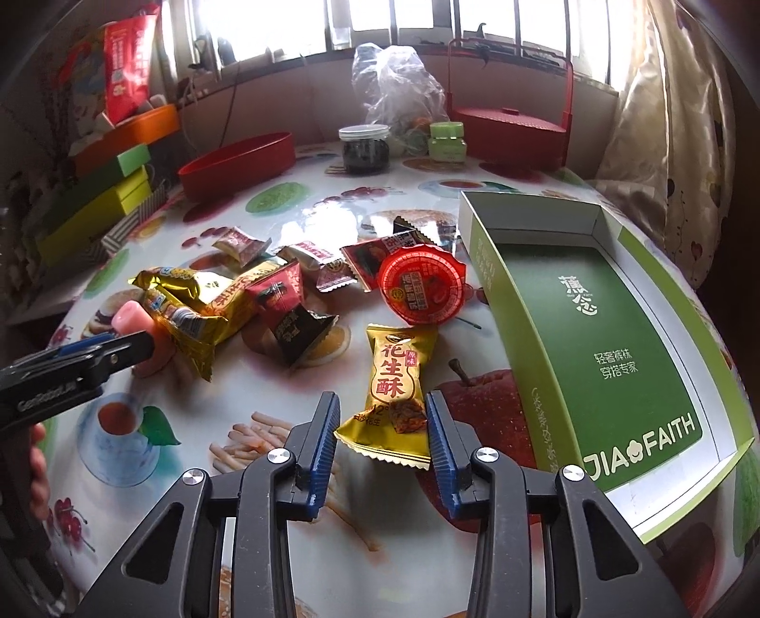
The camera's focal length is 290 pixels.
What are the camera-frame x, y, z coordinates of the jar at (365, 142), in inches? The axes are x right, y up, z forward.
(-0.7, 9.6, 13.4)
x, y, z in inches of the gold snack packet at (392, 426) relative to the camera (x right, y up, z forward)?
(0.2, -1.6, 4.3)
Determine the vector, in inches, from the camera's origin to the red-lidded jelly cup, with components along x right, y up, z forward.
(0.9, 0.9, 6.0)
